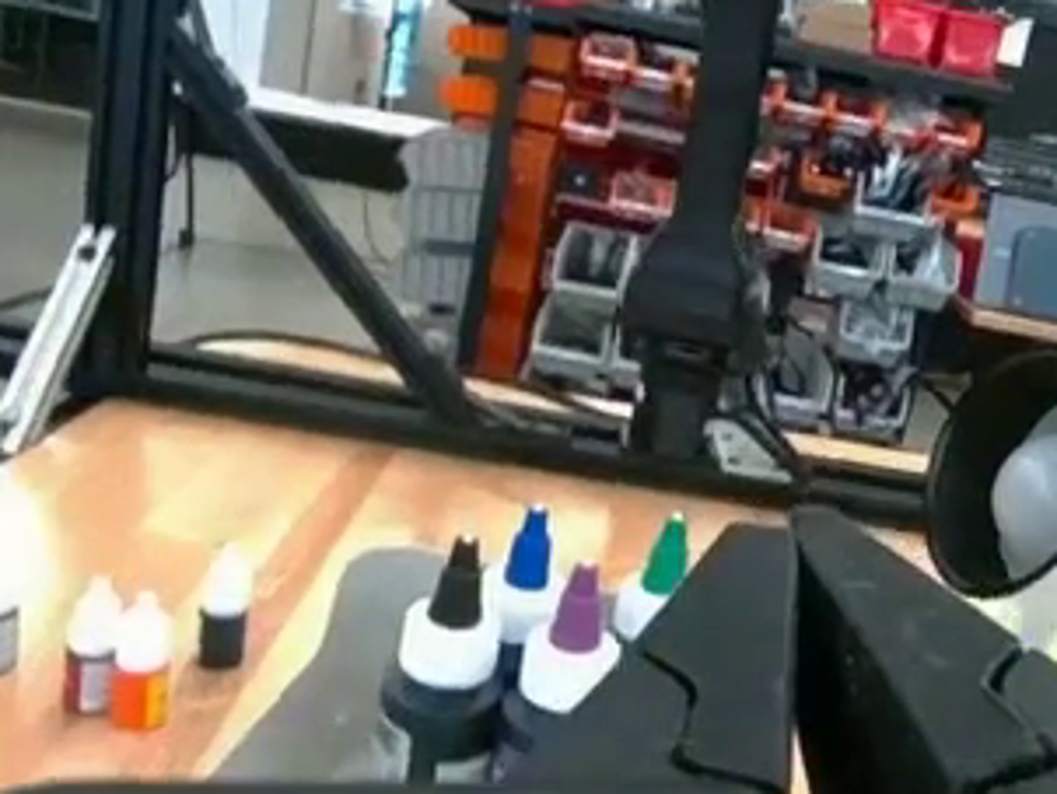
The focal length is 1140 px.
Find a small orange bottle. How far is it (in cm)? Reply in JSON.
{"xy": [138, 659], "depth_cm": 39.7}
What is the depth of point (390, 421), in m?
0.732
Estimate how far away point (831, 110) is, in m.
2.252
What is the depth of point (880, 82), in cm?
224.8
